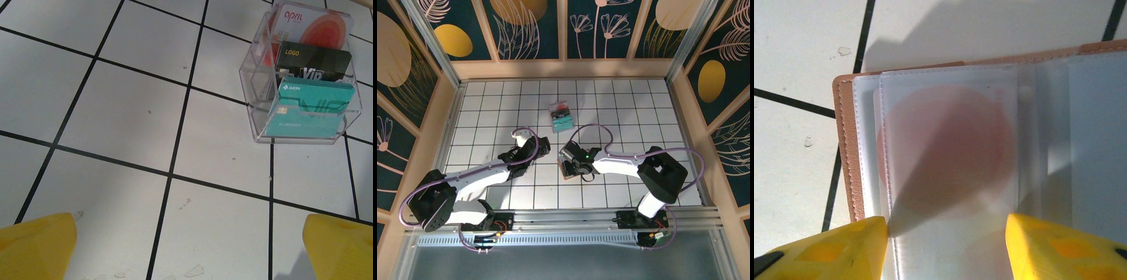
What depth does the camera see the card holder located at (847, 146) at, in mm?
~109 mm
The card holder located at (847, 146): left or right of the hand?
left
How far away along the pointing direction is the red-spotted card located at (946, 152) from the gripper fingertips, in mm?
~8 mm
